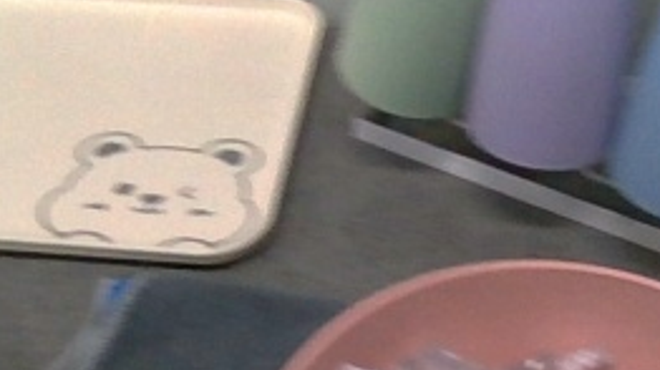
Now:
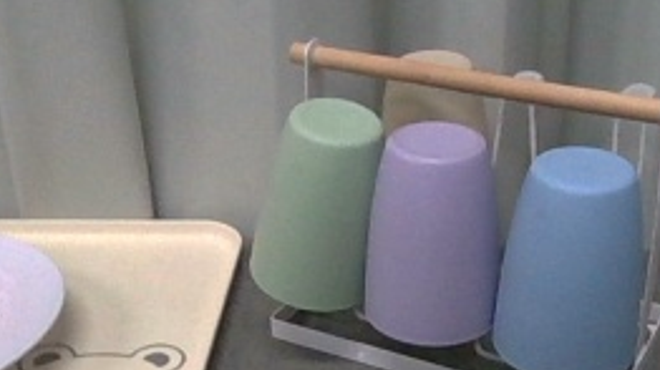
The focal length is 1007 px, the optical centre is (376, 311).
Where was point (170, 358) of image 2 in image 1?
[244, 157]
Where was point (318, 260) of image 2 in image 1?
[419, 61]
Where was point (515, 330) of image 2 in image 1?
[636, 157]
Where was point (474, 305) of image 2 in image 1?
[595, 126]
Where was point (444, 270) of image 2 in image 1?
[565, 85]
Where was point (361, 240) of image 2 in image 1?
[469, 41]
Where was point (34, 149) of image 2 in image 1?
out of view
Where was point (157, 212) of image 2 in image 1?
out of view
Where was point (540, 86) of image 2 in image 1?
out of view
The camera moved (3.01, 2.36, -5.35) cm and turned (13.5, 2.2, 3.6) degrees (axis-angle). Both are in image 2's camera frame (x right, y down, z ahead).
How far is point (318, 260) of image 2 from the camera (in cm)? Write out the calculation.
In image 1: (419, 61)
Lens distortion: small
With the camera's turn undone = (419, 61) rotated by (-13.5, -2.2, -3.6) degrees = (371, 302)
Disparity in x = 371 − 318 = 53 px
Pixels from centre = 371 − 376 = -5 px
Depth = (focal length × move right − pixels from centre × move ahead) ÷ disparity = (1007 × 3.01 − (-5) × (-5.35)) ÷ 53 = (3031.07 − 26.75) ÷ 53 = 3004.32 ÷ 53 = 56.7 cm
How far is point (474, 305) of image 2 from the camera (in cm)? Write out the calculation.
In image 1: (595, 126)
Lens distortion: small
With the camera's turn undone = (595, 126) rotated by (-13.5, -2.2, -3.6) degrees = (547, 354)
Disparity in x = 547 − 474 = 73 px
Pixels from centre = 547 − 376 = 171 px
Depth = (focal length × move right − pixels from centre × move ahead) ÷ disparity = (1007 × 3.01 − 171 × (-5.35)) ÷ 73 = (3031.07 − (-914.85)) ÷ 73 = 3945.92 ÷ 73 = 54.1 cm
